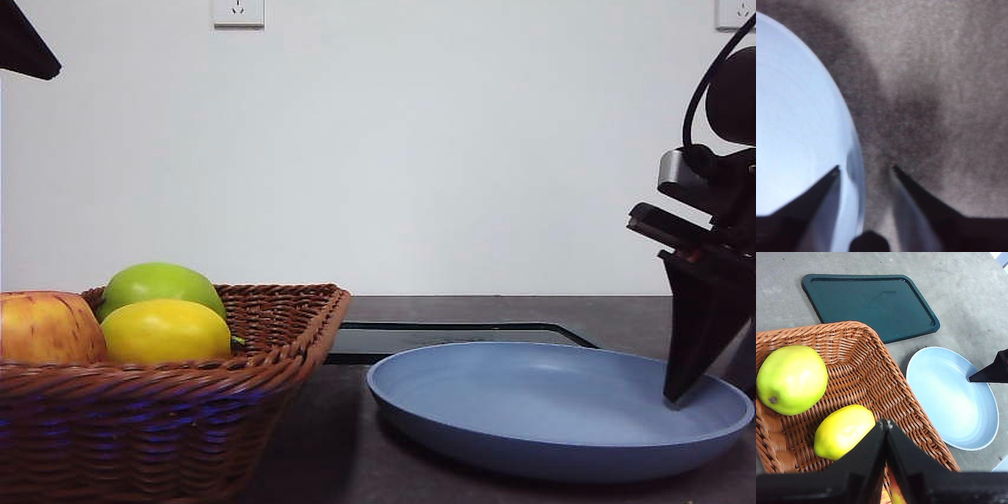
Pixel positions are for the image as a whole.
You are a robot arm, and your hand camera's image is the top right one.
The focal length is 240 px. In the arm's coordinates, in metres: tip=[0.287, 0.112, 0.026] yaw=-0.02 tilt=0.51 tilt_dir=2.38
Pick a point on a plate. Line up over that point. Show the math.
Plate: at (757, 105)
Where the gripper would land: (878, 175)
Gap right in the image ≈ -0.074 m
Gap up in the image ≈ 0.041 m
Image right, in the arm's axes = (cos(yaw), sin(yaw)) = (cos(-0.02), sin(-0.02)) = (1.000, -0.020)
Image up, in the arm's axes = (-sin(yaw), cos(yaw)) = (0.020, 1.000)
Move = gap right × image right + gap up × image up = -0.074 × (1.000, -0.020) + 0.041 × (0.020, 1.000) = (-0.073, 0.042) m
New position = tip + move = (0.287, 0.112) + (-0.073, 0.042) = (0.214, 0.154) m
Length of the move = √((-0.073)² + 0.042²) = 0.084 m
Lined up to begin with (within 0.02 m)? 0.084 ≥ 0.02, so no
